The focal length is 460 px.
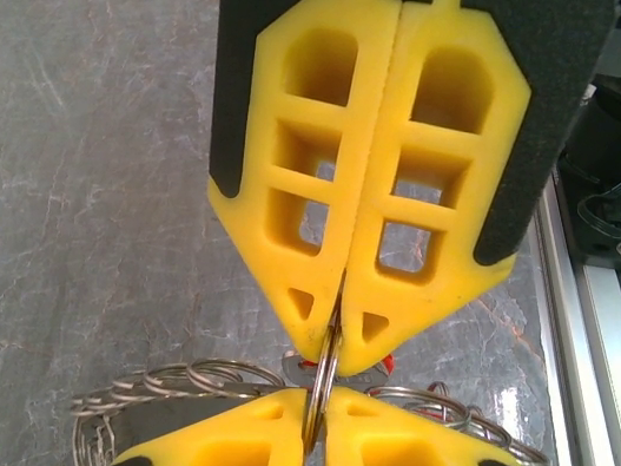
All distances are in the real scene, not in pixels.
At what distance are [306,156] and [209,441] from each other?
0.050 m

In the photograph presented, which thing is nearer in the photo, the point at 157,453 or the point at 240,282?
the point at 157,453

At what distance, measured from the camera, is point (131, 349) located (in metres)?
0.278

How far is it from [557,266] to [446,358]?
11.5 cm

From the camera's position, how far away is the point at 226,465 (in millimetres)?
73

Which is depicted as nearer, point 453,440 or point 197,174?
point 453,440

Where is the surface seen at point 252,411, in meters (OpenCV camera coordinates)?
(-0.010, 0.030, 0.078)

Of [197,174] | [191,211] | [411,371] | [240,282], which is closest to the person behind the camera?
[411,371]

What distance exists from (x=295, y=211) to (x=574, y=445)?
0.819ft

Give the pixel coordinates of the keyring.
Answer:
[319, 387]

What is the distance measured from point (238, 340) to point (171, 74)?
0.310 m

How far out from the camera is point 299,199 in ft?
0.278

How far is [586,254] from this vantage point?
32.0 centimetres

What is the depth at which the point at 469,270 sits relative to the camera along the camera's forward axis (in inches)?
2.81

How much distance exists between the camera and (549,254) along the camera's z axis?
33.0 cm

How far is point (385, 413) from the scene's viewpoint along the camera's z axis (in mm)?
77

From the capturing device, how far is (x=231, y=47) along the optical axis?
0.069 metres

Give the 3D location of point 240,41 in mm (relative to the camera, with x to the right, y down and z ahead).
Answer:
(-10, -28, 68)
